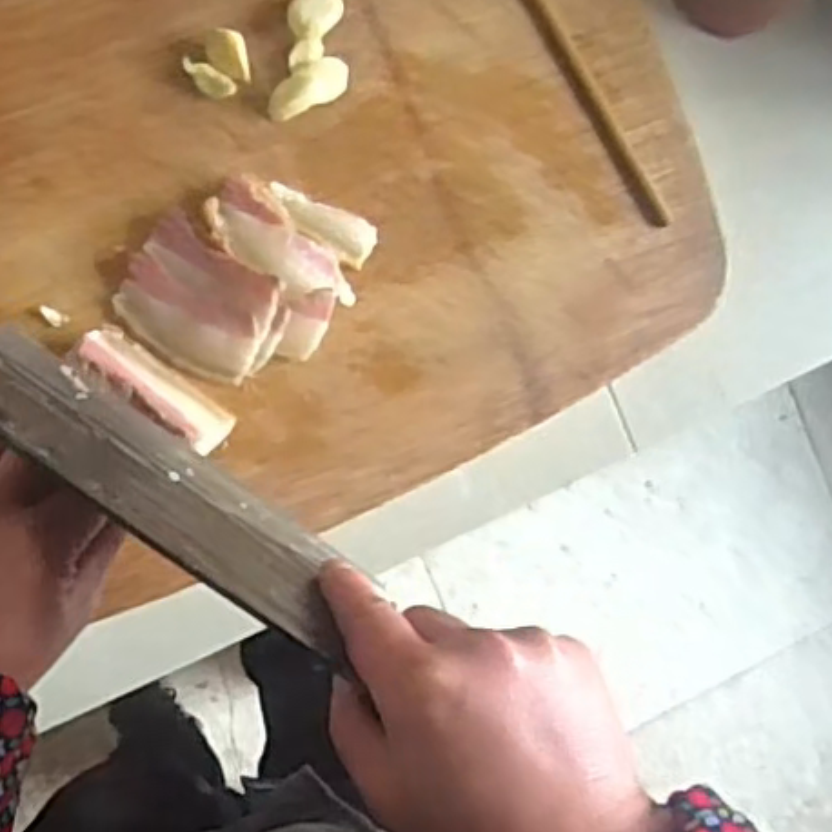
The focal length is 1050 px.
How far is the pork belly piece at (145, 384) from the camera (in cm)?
48.3
